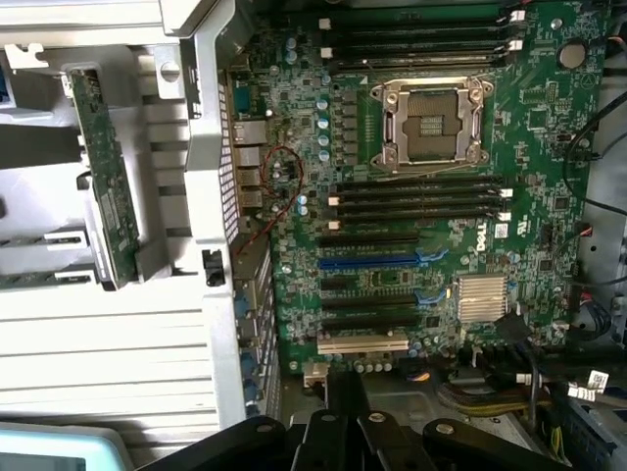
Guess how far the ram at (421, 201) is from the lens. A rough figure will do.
approximately 34cm
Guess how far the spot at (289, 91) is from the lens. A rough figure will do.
approximately 32cm
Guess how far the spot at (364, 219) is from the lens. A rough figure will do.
approximately 34cm
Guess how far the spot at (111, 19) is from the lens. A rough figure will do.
approximately 32cm
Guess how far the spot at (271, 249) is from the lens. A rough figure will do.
approximately 35cm
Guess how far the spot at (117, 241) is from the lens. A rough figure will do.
approximately 30cm
